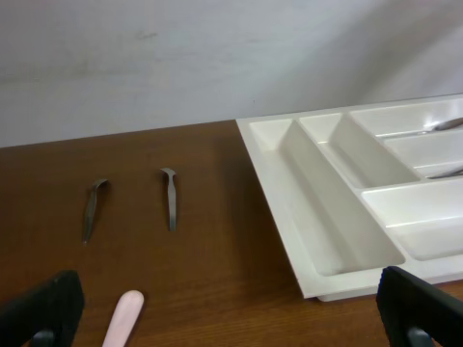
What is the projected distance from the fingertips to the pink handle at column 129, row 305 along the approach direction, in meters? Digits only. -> 0.125
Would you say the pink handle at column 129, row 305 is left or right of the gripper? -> left
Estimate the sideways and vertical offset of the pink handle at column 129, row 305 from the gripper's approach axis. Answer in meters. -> left 0.090; down 0.152
